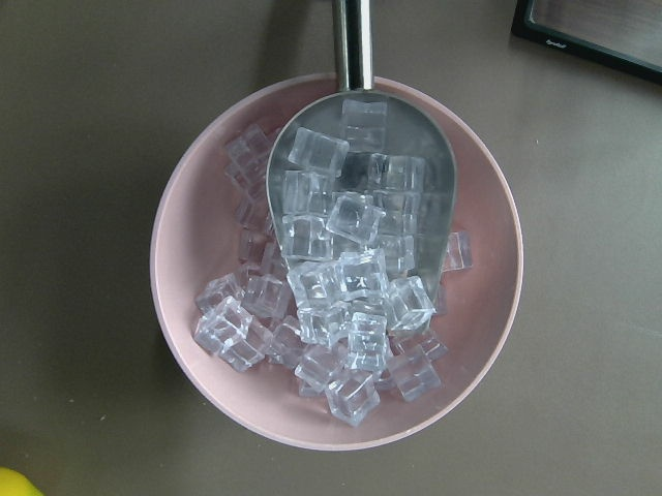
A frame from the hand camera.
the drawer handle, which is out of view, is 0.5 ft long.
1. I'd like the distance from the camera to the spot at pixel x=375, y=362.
Around 26.8 centimetres
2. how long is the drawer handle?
the drawer handle is 0.5 ft long.
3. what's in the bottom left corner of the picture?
it's part of something yellow and rounded, mostly out of view.
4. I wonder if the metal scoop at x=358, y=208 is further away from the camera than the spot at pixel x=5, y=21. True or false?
False
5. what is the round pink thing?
a bowl
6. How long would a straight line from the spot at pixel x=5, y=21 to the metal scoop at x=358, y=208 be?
Around 26.7 centimetres
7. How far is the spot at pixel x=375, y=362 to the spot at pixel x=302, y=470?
Around 13.8 centimetres
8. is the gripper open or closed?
i can't tell, since no gripper fingers are clearly visible in the photo.
